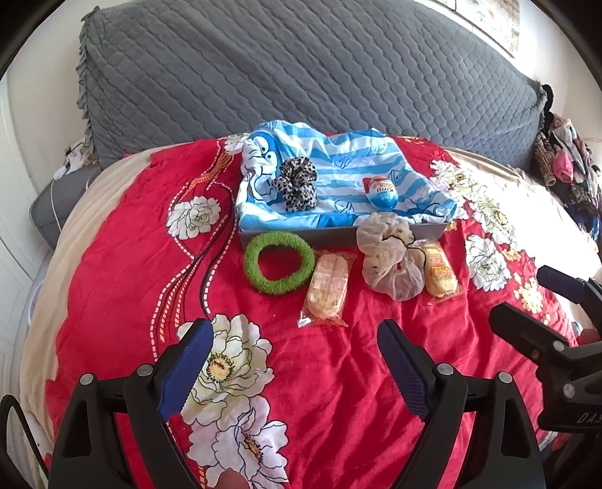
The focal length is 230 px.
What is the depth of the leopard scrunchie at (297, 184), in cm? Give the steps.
Physical span ~ 6.5 cm
Edge pixels: (272, 185), (314, 184)
Span in the image = sqrt((314 - 272)**2 + (185 - 184)**2) = 42 px
Distance from the camera = focal length * physical span / span in the image = 230 * 6.5 / 42 = 35.6 cm
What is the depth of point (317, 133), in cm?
40.1
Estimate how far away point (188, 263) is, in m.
0.28
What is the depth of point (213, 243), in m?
0.30
